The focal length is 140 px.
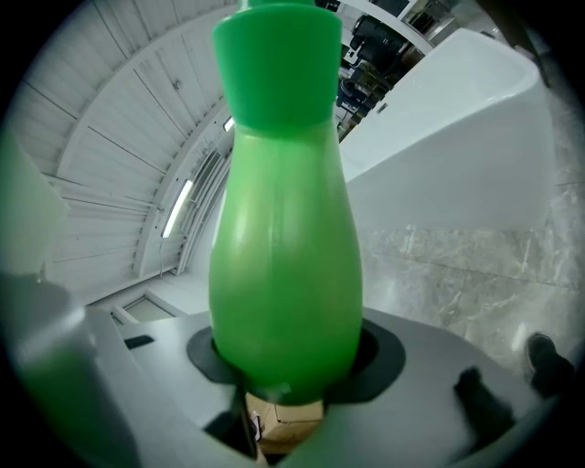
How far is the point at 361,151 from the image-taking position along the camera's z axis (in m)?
1.126

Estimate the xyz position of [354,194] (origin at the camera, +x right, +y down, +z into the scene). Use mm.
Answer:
(342, -241, 759)

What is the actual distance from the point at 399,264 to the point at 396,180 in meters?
0.576

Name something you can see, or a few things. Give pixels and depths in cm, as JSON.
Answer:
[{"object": "bottle", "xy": [283, 228], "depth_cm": 5.2}]

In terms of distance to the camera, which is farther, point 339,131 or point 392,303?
point 339,131

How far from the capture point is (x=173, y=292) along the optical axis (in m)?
2.248

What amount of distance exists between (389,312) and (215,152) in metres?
4.012

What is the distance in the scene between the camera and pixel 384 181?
1.714 ft

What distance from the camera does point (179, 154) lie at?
182.5 cm

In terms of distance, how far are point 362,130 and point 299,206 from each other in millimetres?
1337

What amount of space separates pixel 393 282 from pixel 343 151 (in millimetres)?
1299

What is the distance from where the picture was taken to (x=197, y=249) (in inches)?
136.18

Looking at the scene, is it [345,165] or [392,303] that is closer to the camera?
[392,303]

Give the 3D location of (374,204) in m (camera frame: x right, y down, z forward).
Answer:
(0.468, -0.185, 0.751)

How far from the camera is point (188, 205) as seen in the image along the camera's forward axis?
9.636 ft

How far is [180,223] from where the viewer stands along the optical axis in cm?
288.8

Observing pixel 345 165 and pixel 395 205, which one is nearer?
pixel 395 205

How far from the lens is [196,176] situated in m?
2.618
